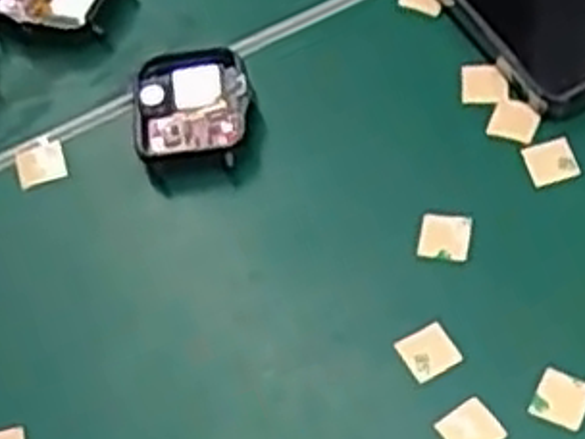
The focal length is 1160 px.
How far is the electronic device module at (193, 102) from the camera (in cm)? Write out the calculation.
Edges: (226, 49), (226, 166)
Actual size: about 3.9 cm
Apparent size = 166 - 49 = 117 px
Distance from the camera = focal length * actual size / apparent size = 1160 * 3.9 / 117 = 38.7 cm
